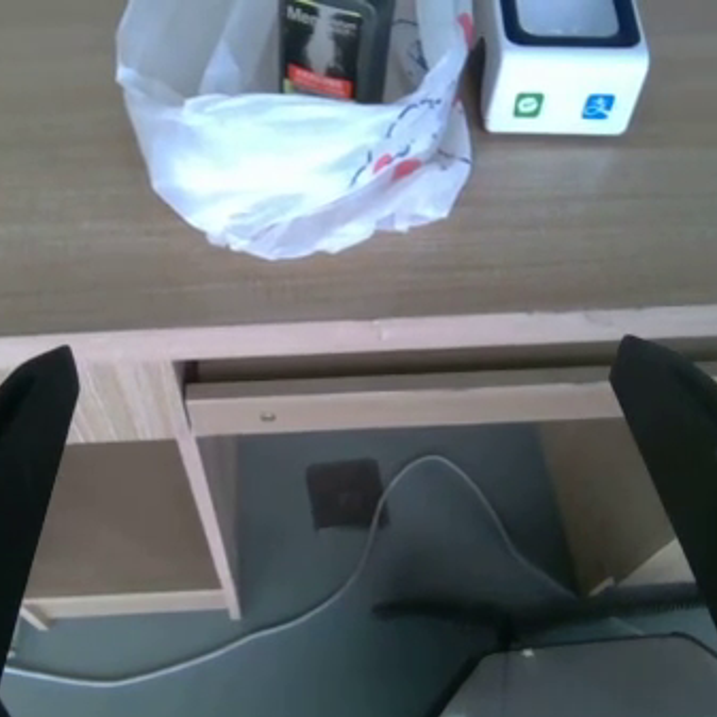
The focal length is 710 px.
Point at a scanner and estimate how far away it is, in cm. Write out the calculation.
Position in the image: (564, 64)
Edge pixels: (484, 68), (647, 68)
Apparent span = 647 - 484 = 163 px
Real span ≈ 9.9 cm
Distance from the camera = focal length × real span / apparent span = 710 × 9.9 / 163 = 43.1 cm
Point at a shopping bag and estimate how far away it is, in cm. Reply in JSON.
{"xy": [277, 171], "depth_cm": 36.9}
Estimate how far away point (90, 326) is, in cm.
38.7
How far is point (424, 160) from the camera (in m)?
0.41
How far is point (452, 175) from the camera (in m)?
0.41
